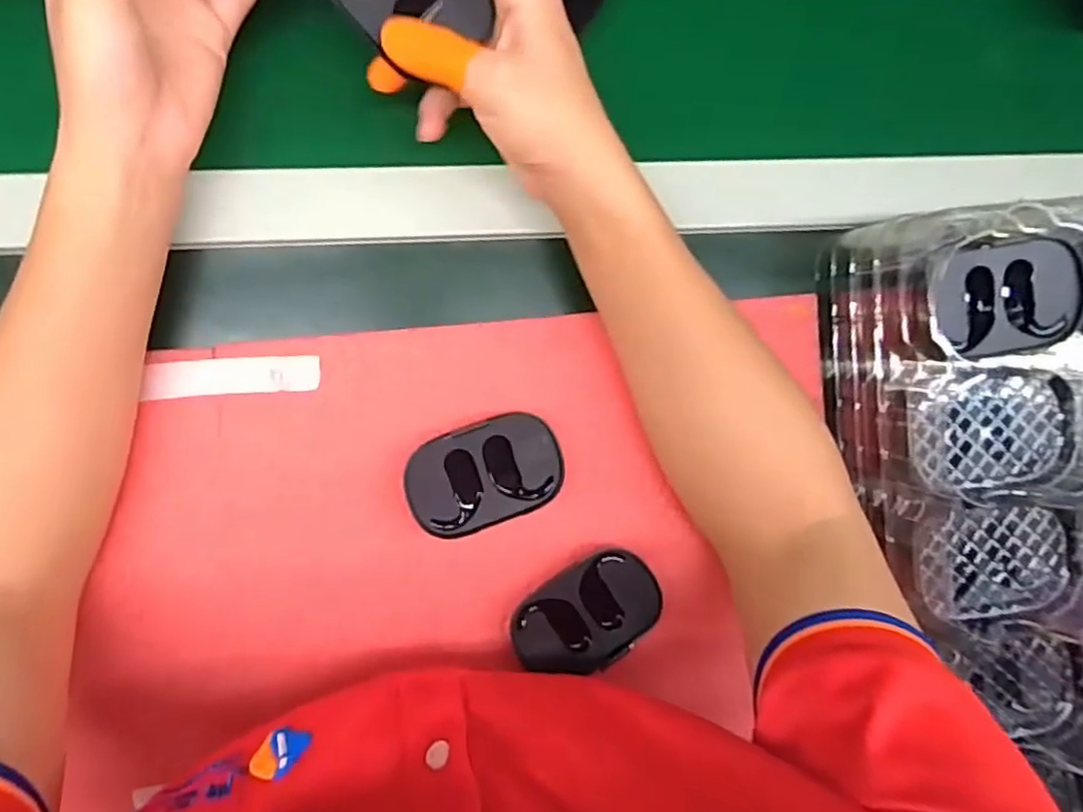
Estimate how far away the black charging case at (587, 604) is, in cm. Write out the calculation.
Edges: (518, 662), (652, 573)
Physical size ≈ 9.4 cm
Apparent size = √((652 - 518)² + (662 - 573)²) = 161 px
Focal length ≈ 660 px
Depth = focal length · physical size / apparent size = 660 · 9.4 / 161 = 38.5 cm
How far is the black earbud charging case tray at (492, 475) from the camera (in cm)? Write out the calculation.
Edges: (406, 502), (559, 448)
Physical size ≈ 9.2 cm
Apparent size = √((559 - 406)² + (502 - 448)²) = 162 px
Depth = focal length · physical size / apparent size = 660 · 9.2 / 162 = 37.5 cm
